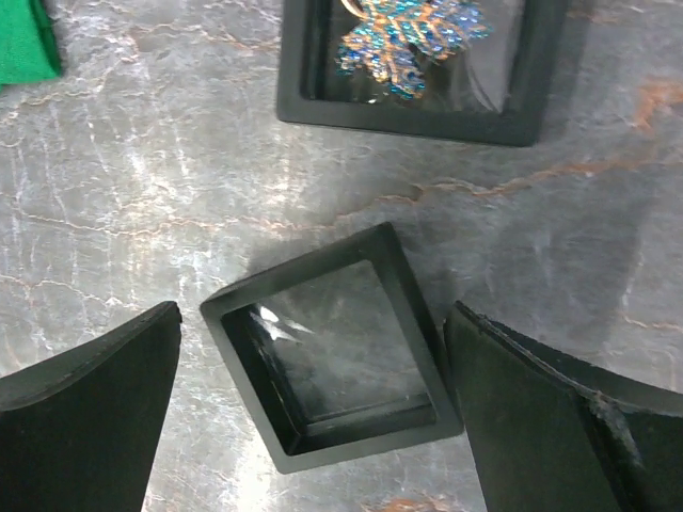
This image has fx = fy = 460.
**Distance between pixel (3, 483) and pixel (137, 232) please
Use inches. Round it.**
5

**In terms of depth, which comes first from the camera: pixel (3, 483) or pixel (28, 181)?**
pixel (3, 483)

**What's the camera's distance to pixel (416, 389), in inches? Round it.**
6

